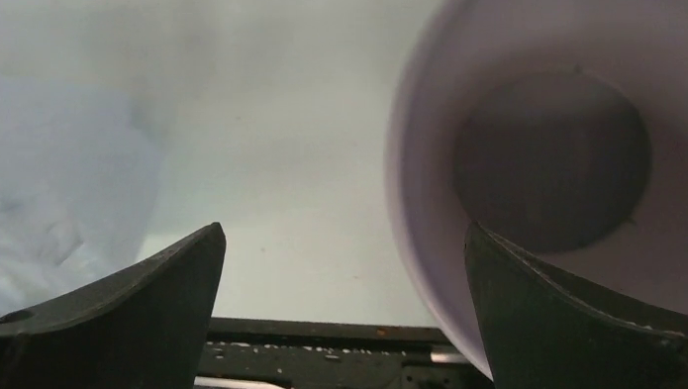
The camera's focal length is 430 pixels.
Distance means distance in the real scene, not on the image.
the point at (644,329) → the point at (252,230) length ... 49 centimetres.
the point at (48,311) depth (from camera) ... 8 centimetres.
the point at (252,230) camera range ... 52 centimetres.
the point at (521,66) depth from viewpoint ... 41 centimetres.
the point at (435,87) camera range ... 24 centimetres.
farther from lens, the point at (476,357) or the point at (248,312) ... The point at (248,312).
